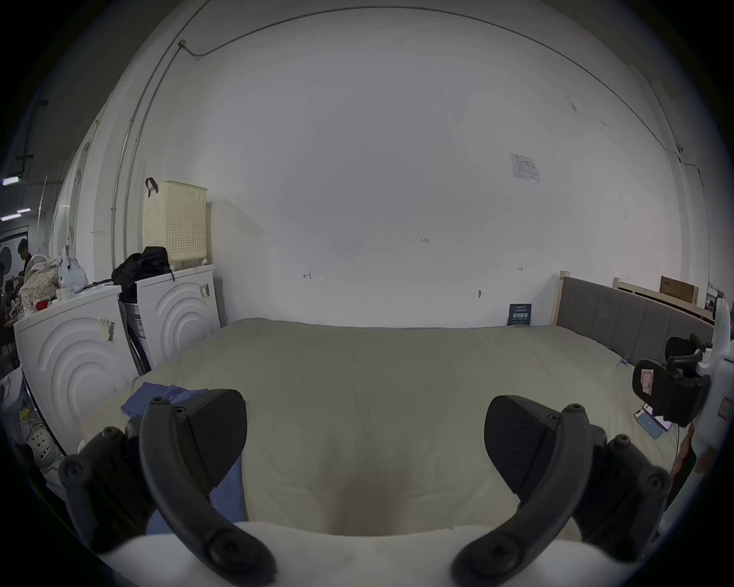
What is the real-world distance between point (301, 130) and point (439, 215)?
940 millimetres

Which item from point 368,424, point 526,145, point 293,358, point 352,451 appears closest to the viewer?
point 352,451

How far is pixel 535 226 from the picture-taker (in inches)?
39.66

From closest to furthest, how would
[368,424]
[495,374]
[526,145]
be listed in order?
[368,424], [495,374], [526,145]

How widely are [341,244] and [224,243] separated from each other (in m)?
0.771

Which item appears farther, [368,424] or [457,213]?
[457,213]

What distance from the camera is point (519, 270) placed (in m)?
1.073

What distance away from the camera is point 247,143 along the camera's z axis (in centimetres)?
101.7

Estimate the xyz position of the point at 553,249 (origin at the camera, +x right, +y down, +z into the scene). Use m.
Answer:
(1.171, -0.285, 1.019)

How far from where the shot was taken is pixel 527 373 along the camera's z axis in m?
0.596

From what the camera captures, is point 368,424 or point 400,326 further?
point 400,326

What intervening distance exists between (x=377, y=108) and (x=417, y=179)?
50.4 cm

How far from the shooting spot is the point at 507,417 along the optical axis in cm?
6.8

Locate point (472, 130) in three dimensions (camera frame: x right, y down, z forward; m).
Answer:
(0.608, -0.949, 0.923)

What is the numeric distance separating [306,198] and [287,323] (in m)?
0.701

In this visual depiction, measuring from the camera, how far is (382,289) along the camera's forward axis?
1.151 metres

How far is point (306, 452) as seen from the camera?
0.359 metres

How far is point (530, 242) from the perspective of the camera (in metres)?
1.031

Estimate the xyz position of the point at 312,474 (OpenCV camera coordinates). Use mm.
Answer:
(-103, 339, 306)

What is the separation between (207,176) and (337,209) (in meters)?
1.004

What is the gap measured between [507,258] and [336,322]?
104.8 centimetres

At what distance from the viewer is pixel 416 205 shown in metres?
1.050

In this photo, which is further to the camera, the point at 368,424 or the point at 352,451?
the point at 368,424
